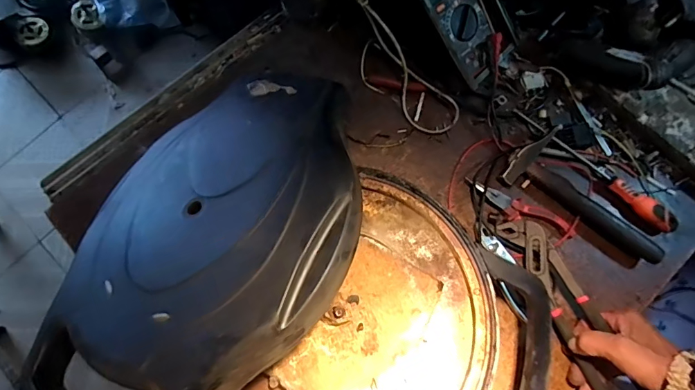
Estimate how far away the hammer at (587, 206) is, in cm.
51.6
